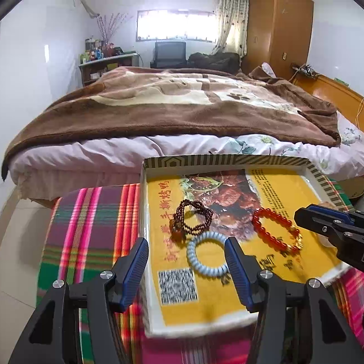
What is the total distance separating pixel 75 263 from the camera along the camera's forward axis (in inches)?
6.52

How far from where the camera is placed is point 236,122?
22.34 inches

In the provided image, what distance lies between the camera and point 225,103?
69.2 cm

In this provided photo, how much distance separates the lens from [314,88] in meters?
1.21

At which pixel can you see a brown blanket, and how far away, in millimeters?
(179, 104), 654 millimeters

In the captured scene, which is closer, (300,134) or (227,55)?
(300,134)

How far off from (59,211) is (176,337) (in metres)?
0.24

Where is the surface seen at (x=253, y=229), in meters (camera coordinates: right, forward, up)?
(0.093, 0.207, -0.061)

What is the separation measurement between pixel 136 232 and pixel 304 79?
219.7 centimetres

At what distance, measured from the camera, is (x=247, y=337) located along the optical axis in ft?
0.37

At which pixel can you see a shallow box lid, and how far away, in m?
(158, 164), 0.264 m

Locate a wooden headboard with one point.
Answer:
[357, 104]

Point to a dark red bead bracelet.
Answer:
(192,220)

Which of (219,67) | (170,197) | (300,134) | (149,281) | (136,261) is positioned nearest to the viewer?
(136,261)

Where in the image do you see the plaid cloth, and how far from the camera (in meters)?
[86,224], 0.208 meters

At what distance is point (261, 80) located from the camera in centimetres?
141.3

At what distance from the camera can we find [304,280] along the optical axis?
15.0cm

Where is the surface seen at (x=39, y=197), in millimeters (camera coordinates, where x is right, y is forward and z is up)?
(-471, 424, -38)

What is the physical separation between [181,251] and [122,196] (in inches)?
4.83

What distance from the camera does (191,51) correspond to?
191.3cm

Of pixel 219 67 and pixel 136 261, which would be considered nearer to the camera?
pixel 136 261

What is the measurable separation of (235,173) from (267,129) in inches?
16.07

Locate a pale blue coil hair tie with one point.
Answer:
(208, 259)
